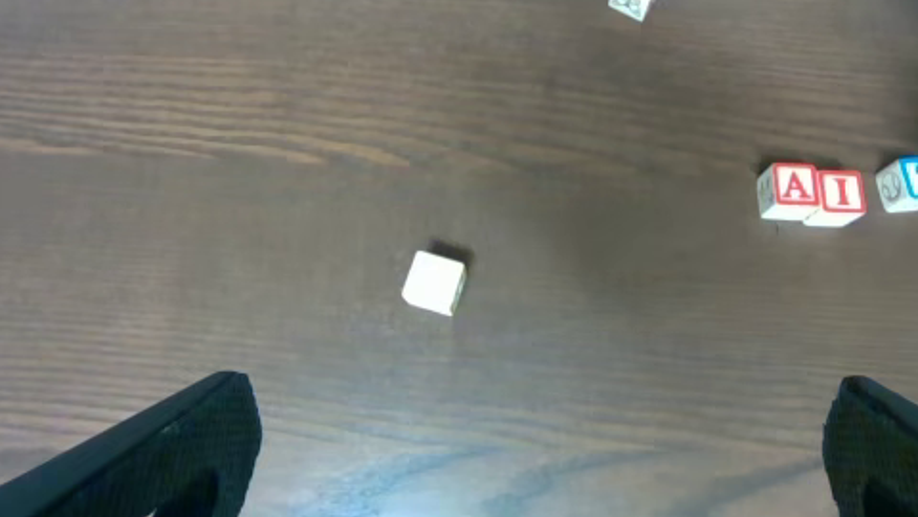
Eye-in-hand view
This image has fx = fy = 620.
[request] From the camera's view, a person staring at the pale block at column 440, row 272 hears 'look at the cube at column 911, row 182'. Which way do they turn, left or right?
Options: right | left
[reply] right
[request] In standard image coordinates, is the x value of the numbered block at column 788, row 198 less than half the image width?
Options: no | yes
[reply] no
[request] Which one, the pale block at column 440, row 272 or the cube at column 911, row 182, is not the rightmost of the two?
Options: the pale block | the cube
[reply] the pale block
